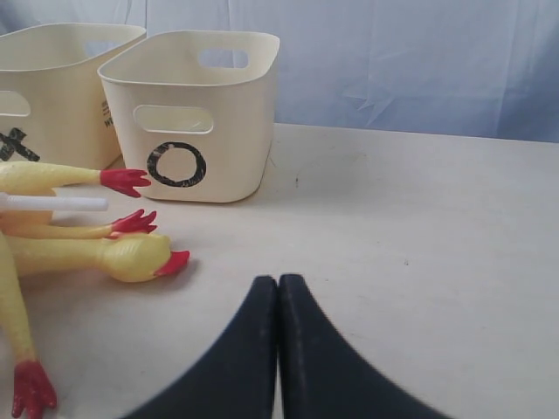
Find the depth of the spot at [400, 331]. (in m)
0.340m
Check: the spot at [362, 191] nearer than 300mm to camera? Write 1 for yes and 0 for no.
0
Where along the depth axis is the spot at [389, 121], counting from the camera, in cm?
77.9cm
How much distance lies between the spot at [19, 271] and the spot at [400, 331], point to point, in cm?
30.4cm
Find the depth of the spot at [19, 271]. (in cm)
34.4cm
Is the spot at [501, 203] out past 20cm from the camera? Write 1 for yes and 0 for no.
1
